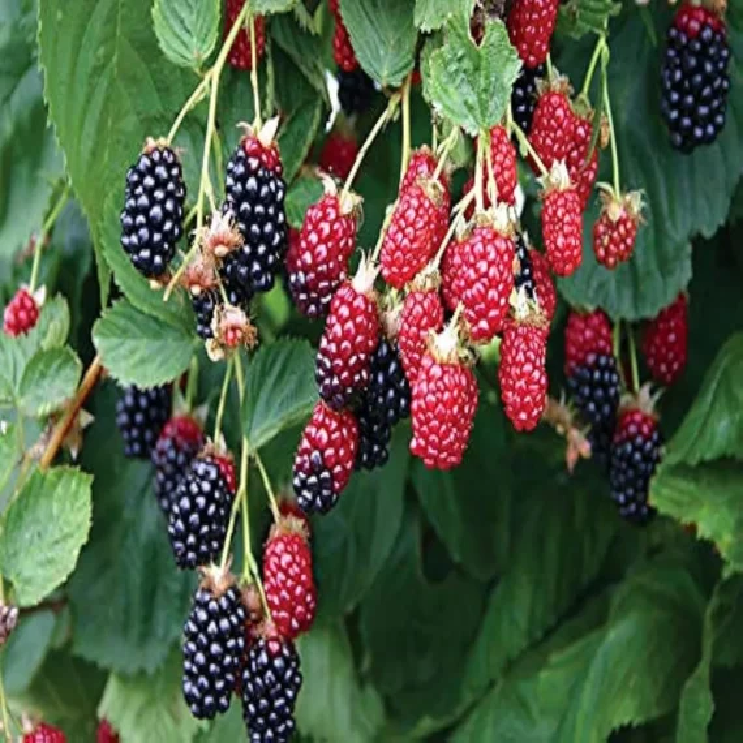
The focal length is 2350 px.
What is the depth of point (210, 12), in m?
0.428
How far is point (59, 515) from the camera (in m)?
0.478
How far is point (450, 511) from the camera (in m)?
0.594
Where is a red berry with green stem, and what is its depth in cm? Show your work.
Position in the image: (668, 342)
Opposite edges: (660, 382), (681, 293)
Apparent size = √((681 - 660)² + (382 - 293)²) = 91 px
Real size ≈ 2.1 cm
Depth = focal length × real size / apparent size = 2350 × 2.1 / 91 = 54.2 cm
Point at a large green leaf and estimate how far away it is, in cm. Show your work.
Position in the image: (124, 562)
Opposite edges: (108, 385), (134, 671)
Apparent size = √((134 - 108)² + (671 - 385)²) = 287 px
Real size ≈ 6.9 cm
Depth = focal length × real size / apparent size = 2350 × 6.9 / 287 = 56.5 cm
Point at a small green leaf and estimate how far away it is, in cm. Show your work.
Position in the image: (472, 76)
Opposite edges: (464, 129), (488, 22)
Apparent size = √((488 - 464)² + (129 - 22)²) = 110 px
Real size ≈ 1.8 cm
Depth = focal length × real size / apparent size = 2350 × 1.8 / 110 = 38.5 cm
